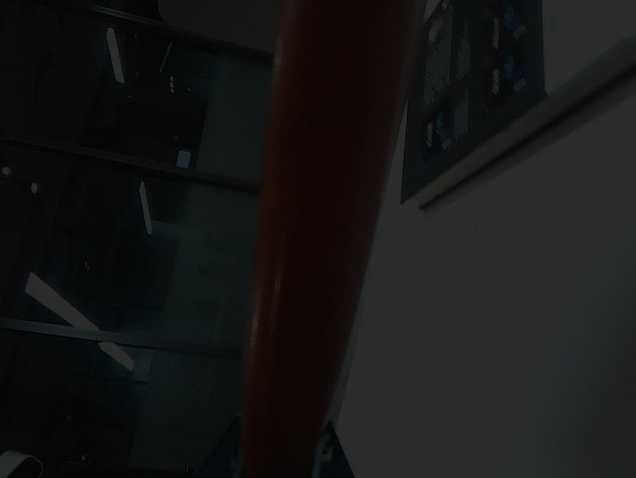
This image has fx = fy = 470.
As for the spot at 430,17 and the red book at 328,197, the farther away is the spot at 430,17.
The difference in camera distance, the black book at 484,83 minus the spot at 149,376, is -98.5 inches.
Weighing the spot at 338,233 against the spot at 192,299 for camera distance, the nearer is the spot at 338,233.
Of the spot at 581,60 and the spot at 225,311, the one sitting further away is the spot at 225,311.
